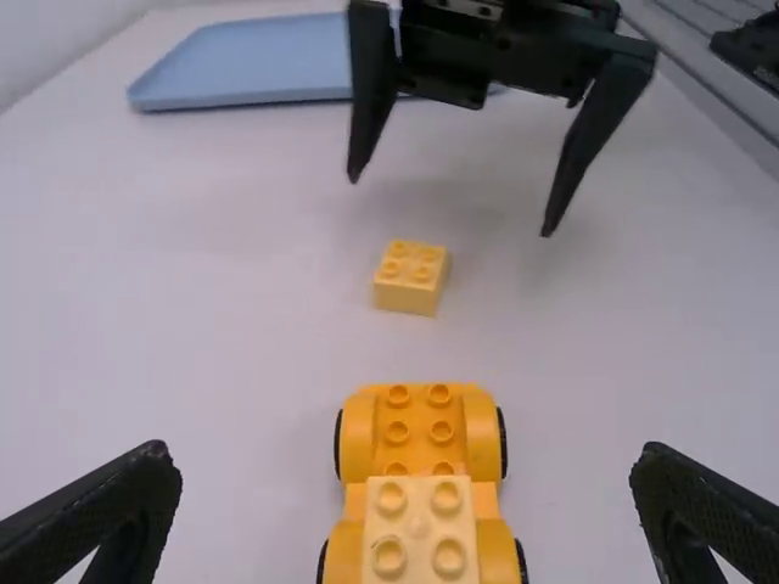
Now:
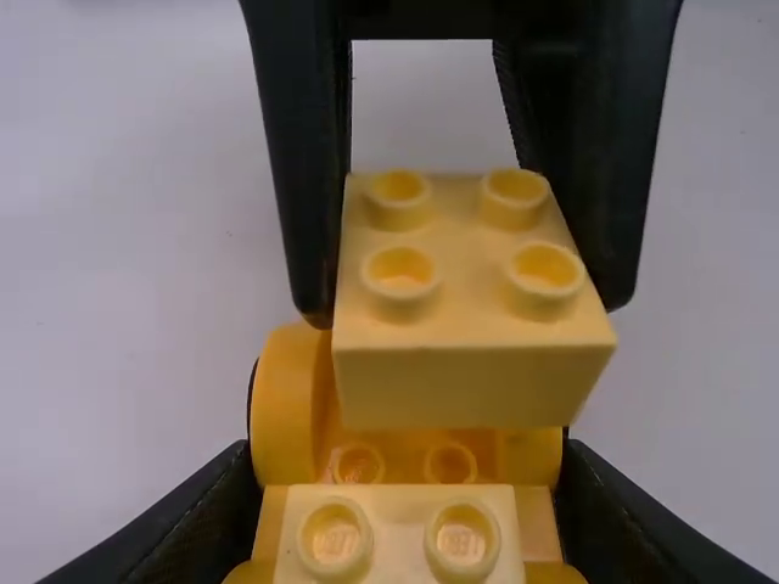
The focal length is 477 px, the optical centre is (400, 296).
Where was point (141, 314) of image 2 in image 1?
[242, 393]
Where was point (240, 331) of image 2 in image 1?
[309, 406]
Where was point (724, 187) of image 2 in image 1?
[627, 308]
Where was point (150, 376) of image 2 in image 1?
[254, 436]
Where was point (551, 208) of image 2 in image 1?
moved
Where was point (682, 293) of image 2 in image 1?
[591, 385]
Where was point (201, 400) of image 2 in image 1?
[289, 452]
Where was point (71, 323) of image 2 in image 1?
[195, 399]
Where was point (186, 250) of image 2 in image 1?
[266, 347]
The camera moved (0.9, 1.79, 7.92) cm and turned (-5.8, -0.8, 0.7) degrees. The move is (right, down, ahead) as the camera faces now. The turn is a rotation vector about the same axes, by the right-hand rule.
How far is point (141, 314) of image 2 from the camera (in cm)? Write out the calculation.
In image 1: (242, 393)
Lens distortion: small
With the camera's turn undone = (242, 393) rotated by (5.8, 0.8, -0.7) degrees = (253, 345)
Disparity in x = 253 - 141 = 112 px
Pixels from centre = 253 - 400 = -147 px
Depth = (focal length · move right - pixels from centre · move ahead) / disparity = (477 · 0.9 - (-147) · 7.92) / 112 = (429.3 - (-1164.24)) / 112 = 1593.54 / 112 = 14.2 cm
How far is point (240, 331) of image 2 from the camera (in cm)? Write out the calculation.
In image 1: (309, 406)
Lens distortion: small
With the camera's turn undone = (309, 406) rotated by (5.8, 0.8, -0.7) degrees = (318, 357)
Disparity in x = 318 - 240 = 78 px
Pixels from centre = 318 - 400 = -82 px
Depth = (focal length · move right - pixels from centre · move ahead) / disparity = (477 · 0.9 - (-82) · 7.92) / 78 = (429.3 - (-649.44)) / 78 = 1078.74 / 78 = 13.8 cm
